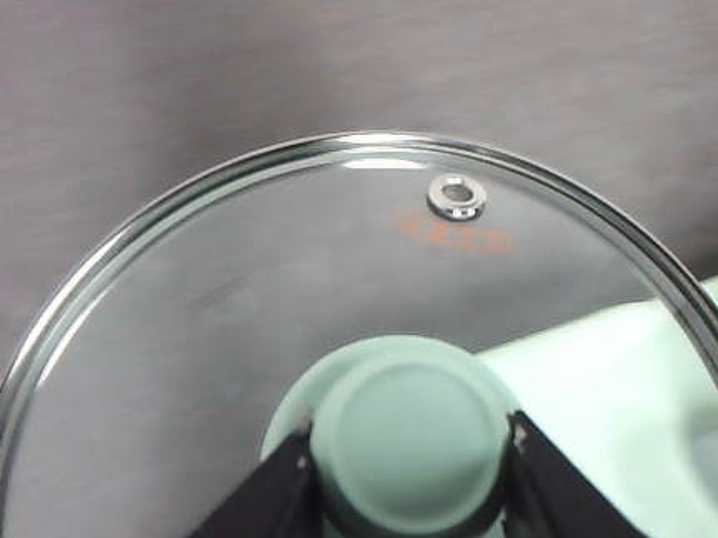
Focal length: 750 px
[INFO] farther from camera (point (627,164) vs point (667,497)): point (627,164)
[INFO] farther from camera (point (110,194) vs point (382,368)): point (110,194)
[INFO] farther from camera (point (390,425) vs point (185,64)): point (185,64)
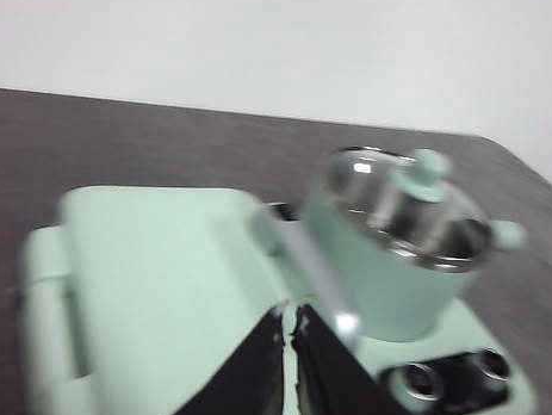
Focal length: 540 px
[INFO] farther from camera (point (42,169) vs point (72,352)): point (42,169)
[INFO] farther from camera (point (419,315) vs point (332,23)): point (332,23)
[INFO] farther from camera (point (93,198) vs point (111,302)): point (93,198)
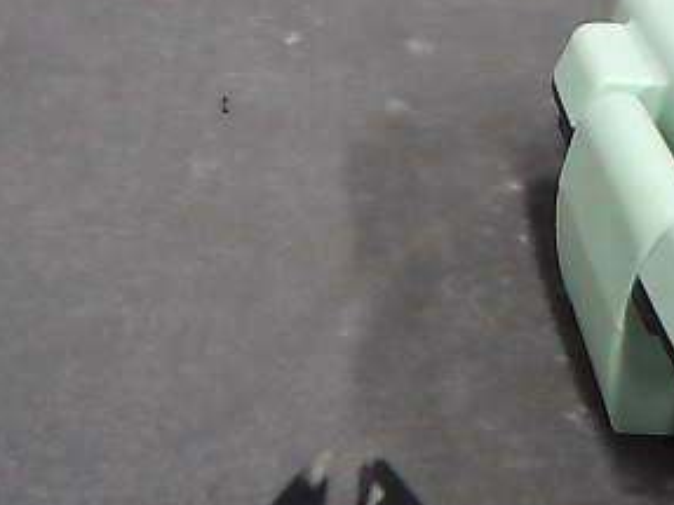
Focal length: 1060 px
[INFO] farther from camera (point (332,52) vs point (590,205)): point (332,52)
[INFO] farther from camera (point (402,301) vs point (156,433)): point (402,301)
[INFO] farther from camera (point (506,339) vs point (167,139)): point (167,139)
